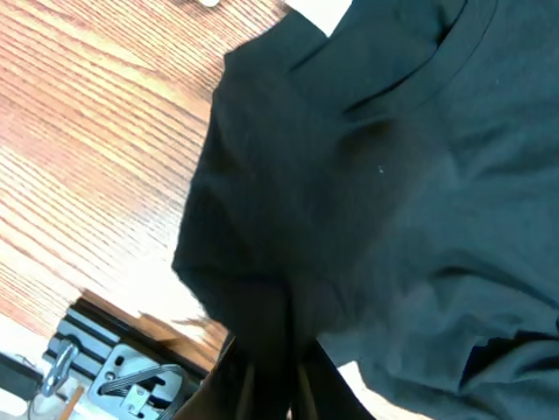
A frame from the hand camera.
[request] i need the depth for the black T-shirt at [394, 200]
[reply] That's 11.3 in.
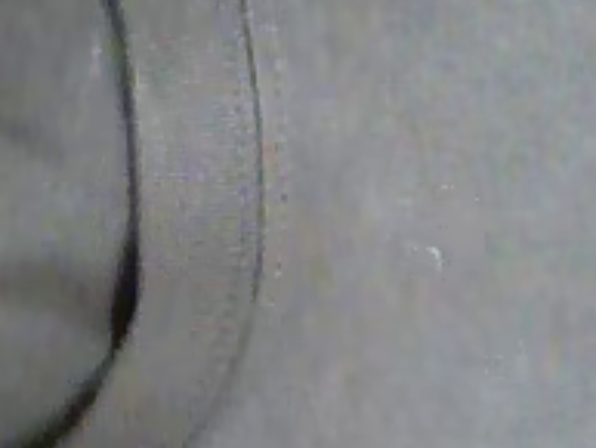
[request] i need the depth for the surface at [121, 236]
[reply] That's 6.5 in.
